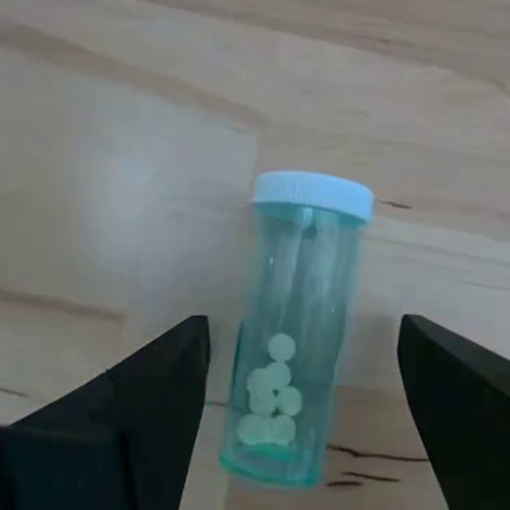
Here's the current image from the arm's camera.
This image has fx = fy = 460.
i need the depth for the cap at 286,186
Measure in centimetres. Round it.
That's 10 centimetres.

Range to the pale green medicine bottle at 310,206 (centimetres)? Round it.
The camera is 10 centimetres from the pale green medicine bottle at 310,206.

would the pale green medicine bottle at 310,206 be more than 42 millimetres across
no

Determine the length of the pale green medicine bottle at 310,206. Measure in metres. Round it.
It measures roughly 0.07 metres.

